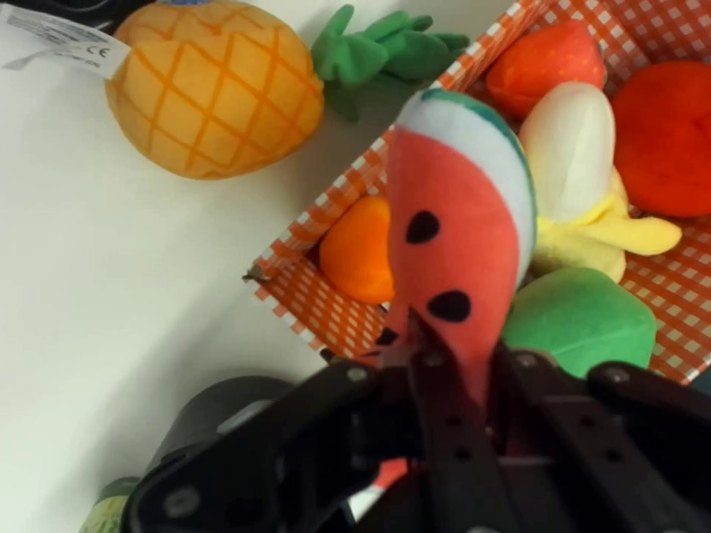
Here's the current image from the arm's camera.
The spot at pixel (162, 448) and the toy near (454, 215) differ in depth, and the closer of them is the toy near (454, 215).
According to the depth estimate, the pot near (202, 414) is 281 mm from the camera.
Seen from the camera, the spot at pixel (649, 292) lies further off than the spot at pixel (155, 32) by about 71 mm.
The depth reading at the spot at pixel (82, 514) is 344 mm.
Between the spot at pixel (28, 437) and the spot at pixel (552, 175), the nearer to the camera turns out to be the spot at pixel (552, 175).
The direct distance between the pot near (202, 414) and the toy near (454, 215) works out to 206 mm.
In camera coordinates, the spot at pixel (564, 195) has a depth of 247 mm.
